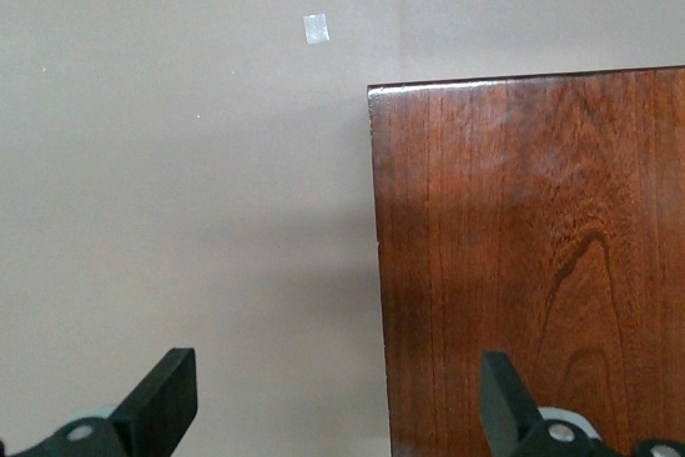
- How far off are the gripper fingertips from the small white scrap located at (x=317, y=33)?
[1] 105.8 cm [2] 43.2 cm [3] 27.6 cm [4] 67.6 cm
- [2] 43.2 cm
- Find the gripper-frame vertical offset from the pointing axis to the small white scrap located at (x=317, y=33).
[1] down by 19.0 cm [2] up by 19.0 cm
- [2] up by 19.0 cm
